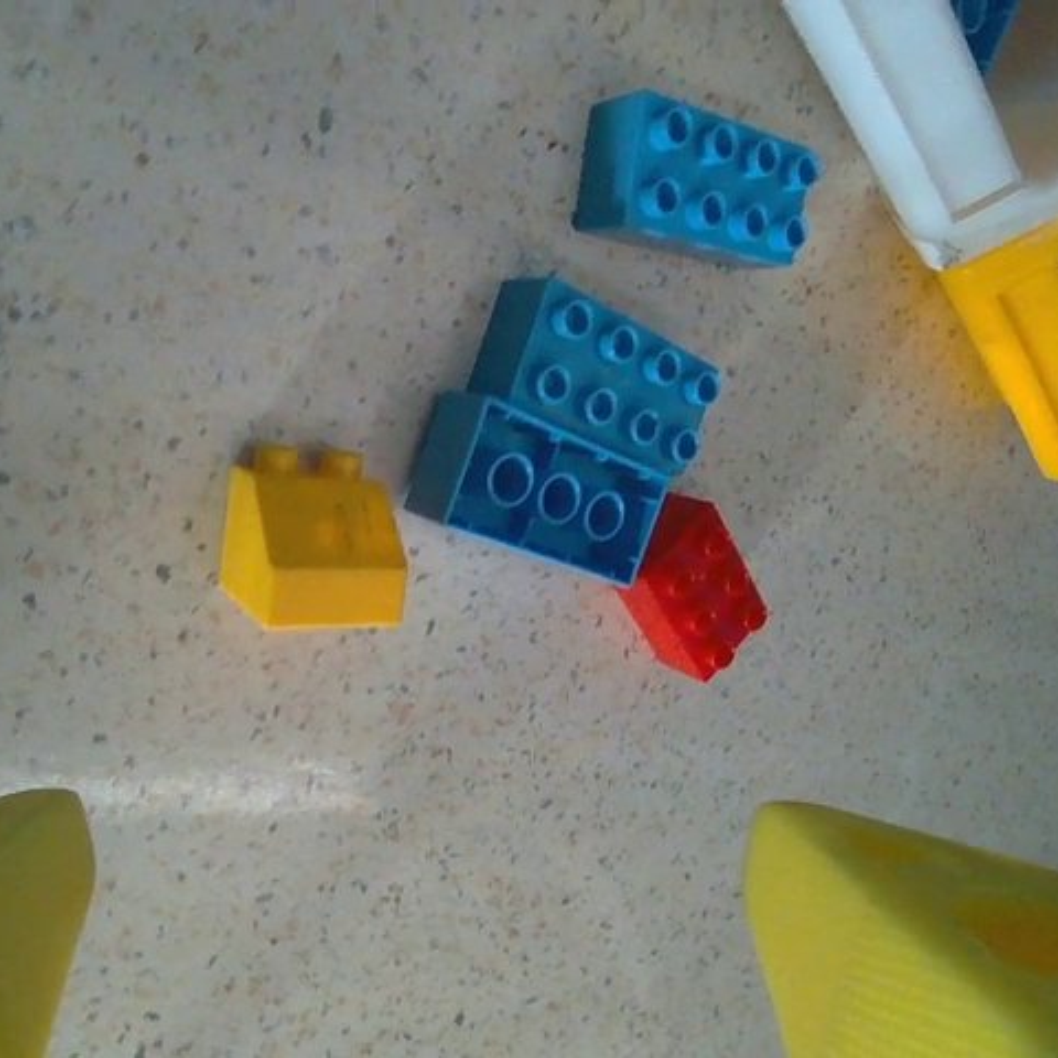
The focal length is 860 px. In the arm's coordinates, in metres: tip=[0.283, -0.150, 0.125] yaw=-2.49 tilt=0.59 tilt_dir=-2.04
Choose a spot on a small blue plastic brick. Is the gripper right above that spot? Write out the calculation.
Small blue plastic brick: at (684, 177)
Where the gripper would land: (150, 583)
Gap right in the picture ≈ 0.132 m
Gap up in the picture ≈ 0.092 m
Picture right, in the arm's axes = (cos(yaw), sin(yaw)) = (cos(-2.49), sin(-2.49)) = (-0.795, -0.606)
Picture up, in the arm's axes = (-sin(yaw), cos(yaw)) = (0.606, -0.795)
Move = gap right · picture right + gap up · picture up = 0.132 · (-0.795, -0.606) + 0.092 · (0.606, -0.795) = (-0.049, -0.153) m
Target = tip + move = (0.283, -0.150) + (-0.049, -0.153) = (0.234, -0.303) m
Length of the move = √((-0.049)² + (-0.153)²) = 0.161 m
Lined up (within 0.02 m)? 0.161 ≥ 0.02, so no
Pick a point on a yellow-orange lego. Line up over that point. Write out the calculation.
Yellow-orange lego: at (311, 549)
Where the gripper would land: (150, 583)
Gap right in the picture ≈ 0.026 m
Gap up in the picture ≈ 0.011 m
Picture right, in the arm's axes = (cos(yaw), sin(yaw)) = (cos(-2.49), sin(-2.49)) = (-0.795, -0.606)
Picture up, in the arm's axes = (-sin(yaw), cos(yaw)) = (0.606, -0.795)
Move = gap right · picture right + gap up · picture up = 0.026 · (-0.795, -0.606) + 0.011 · (0.606, -0.795) = (-0.014, -0.025) m
Target = tip + move = (0.283, -0.150) + (-0.014, -0.025) = (0.269, -0.175) m
Length of the move = √((-0.014)² + (-0.025)²) = 0.029 m
Lined up before the move (within 0.02 m)? 0.029 ≥ 0.02, so no
